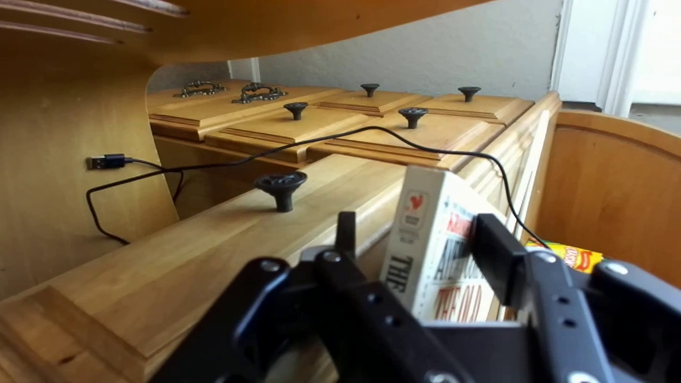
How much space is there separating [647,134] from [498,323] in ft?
1.76

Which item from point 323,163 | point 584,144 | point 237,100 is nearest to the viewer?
point 323,163

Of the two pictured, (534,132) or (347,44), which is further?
(347,44)

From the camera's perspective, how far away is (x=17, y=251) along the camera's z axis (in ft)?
1.12

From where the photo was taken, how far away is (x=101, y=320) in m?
0.15

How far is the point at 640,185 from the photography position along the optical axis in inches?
20.19

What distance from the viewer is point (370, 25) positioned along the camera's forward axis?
23.9 cm

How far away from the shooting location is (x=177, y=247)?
19.3cm

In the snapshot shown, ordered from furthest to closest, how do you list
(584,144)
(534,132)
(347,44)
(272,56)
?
(272,56), (347,44), (584,144), (534,132)

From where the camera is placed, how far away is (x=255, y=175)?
16.63 inches

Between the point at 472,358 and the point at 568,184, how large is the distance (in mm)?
557

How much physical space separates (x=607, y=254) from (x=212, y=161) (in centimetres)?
55.7

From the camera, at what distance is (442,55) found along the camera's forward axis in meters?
0.66

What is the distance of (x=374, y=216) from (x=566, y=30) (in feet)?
1.68

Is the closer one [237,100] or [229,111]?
[229,111]

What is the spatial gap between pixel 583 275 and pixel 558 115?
1.616ft

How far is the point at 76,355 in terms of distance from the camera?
138 millimetres

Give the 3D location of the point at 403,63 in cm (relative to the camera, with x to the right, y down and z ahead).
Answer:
(10.8, -23.4, 70.3)

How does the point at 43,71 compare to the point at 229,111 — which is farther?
the point at 229,111

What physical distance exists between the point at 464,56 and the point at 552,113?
210 millimetres

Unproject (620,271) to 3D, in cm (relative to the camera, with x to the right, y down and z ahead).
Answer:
(8.1, 2.3, 11.4)

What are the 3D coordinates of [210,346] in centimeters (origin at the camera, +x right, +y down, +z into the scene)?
(-2.9, 3.3, 8.5)

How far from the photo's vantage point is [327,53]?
787 mm
